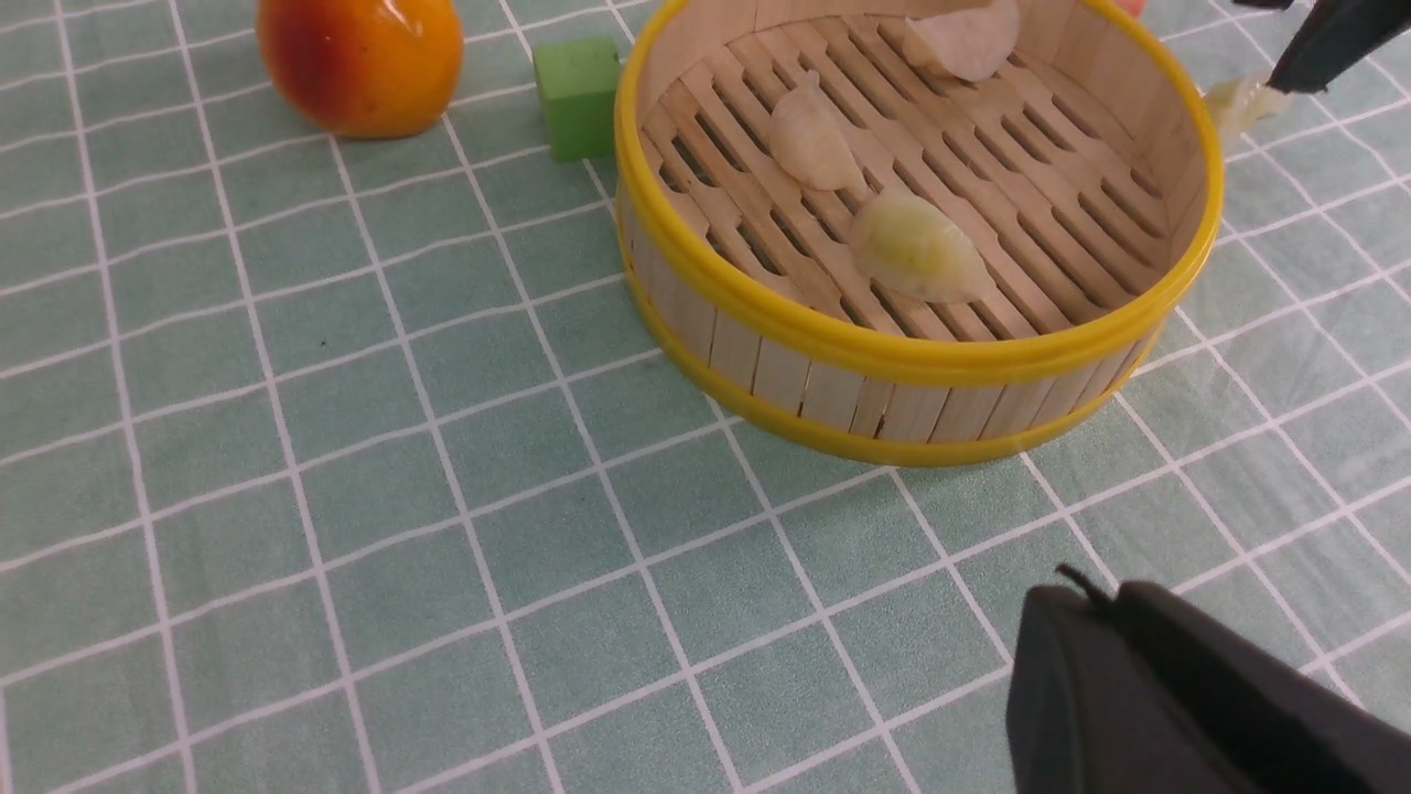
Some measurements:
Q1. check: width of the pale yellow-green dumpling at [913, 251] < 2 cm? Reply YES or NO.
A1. NO

